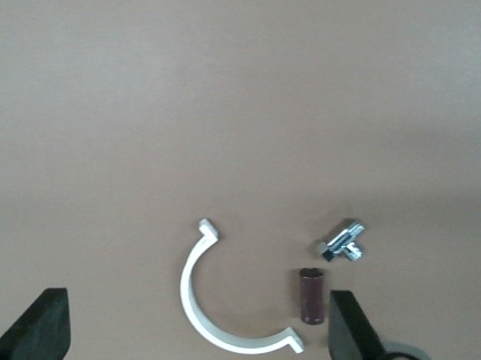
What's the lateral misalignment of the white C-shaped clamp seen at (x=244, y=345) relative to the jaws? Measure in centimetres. Right: 3.2 centimetres.
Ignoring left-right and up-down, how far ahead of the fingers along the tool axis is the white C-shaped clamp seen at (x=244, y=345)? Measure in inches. 14.6 inches.
